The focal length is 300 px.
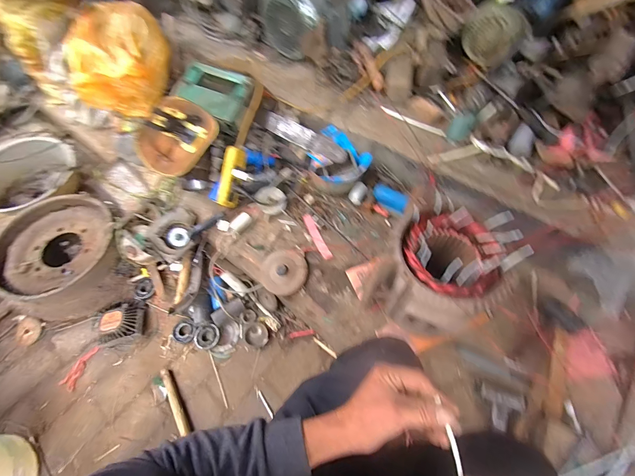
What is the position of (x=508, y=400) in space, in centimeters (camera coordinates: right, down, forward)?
(44.3, 37.7, 69.6)

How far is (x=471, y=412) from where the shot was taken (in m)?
0.724

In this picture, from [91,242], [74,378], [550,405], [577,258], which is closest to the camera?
[550,405]

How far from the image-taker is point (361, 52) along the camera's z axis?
3.478 ft

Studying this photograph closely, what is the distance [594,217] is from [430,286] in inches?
21.45

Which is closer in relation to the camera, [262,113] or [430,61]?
[430,61]

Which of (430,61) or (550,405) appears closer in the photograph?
(550,405)

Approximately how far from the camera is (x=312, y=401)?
1.704 feet

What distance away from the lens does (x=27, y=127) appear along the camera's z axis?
1.543 meters

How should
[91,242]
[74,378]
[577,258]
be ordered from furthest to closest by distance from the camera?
[91,242], [74,378], [577,258]

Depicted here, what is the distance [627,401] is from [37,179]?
7.504 feet

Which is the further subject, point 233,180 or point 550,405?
point 233,180

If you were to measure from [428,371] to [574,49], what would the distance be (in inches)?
42.48

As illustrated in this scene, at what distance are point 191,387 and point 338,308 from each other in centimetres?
53.2

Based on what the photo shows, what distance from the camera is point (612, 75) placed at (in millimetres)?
765

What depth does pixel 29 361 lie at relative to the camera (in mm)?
1024

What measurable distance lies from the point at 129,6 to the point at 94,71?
266mm

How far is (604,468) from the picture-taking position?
0.592 meters

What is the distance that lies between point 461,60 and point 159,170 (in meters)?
1.122

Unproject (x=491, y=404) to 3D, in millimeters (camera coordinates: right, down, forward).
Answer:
(412, 395, 710)

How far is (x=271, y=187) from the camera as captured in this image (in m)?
1.012

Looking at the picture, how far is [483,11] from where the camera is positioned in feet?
3.228

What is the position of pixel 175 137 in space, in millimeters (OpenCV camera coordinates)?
(-461, -327, 973)
